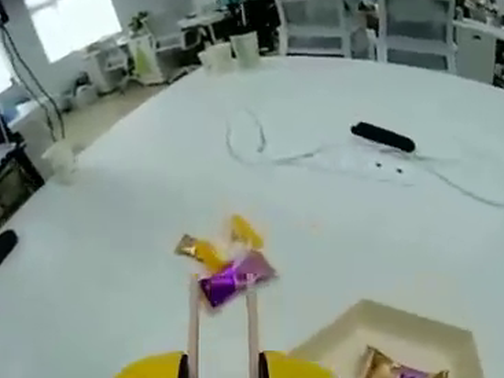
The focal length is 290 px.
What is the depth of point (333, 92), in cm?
59.5
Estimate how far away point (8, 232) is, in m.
0.474
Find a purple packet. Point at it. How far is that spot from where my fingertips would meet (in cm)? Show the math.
Where the fingertips would meet: pixel (247, 336), depth: about 12.8 cm
Purple packet: pixel (221, 286), depth: about 29.8 cm
Ahead = object depth - fingertip depth = 29.8 - 12.8 = 17.0 cm
Right of the fingertips: about -1.3 cm
Down from the fingertips: about 1.7 cm
Distance = sqrt(ahead^2 + right^2 + down^2) = sqrt(17.0^2 + (-1.3)^2 + 1.7^2) = 17.1 cm
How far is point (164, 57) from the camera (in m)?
3.272
